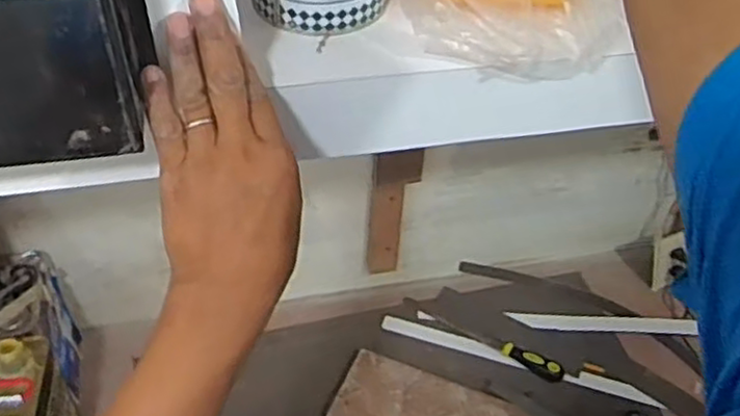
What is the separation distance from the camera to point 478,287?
51.73 inches

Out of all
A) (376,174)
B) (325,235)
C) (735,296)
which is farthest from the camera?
(325,235)

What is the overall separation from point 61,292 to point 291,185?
2.828ft

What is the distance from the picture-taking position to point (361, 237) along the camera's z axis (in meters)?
1.250

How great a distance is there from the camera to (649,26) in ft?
1.030

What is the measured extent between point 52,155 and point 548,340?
3.309ft

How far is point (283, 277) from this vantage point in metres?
0.439

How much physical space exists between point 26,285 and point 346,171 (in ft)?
1.671

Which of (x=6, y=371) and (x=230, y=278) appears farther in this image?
(x=6, y=371)

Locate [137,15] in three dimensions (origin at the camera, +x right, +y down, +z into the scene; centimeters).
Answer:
(-13.8, -11.4, 42.7)

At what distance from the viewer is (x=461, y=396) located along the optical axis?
3.760 ft

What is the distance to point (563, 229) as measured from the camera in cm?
128.5

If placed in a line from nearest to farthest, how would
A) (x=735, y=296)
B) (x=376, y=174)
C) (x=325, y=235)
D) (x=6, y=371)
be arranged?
1. (x=735, y=296)
2. (x=6, y=371)
3. (x=376, y=174)
4. (x=325, y=235)

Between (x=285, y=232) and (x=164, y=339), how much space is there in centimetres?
9.3

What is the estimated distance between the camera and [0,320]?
989 mm

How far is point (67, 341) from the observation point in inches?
44.60

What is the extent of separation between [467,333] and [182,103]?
0.931m

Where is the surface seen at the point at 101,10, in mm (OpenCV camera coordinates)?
(-135, -99, 362)

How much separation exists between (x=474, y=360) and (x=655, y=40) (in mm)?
985

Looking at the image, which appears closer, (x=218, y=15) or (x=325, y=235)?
(x=218, y=15)

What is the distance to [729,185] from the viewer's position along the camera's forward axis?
274 mm

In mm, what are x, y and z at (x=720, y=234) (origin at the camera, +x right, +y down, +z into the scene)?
(136, 10, 281)

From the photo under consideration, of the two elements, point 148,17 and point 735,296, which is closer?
point 735,296
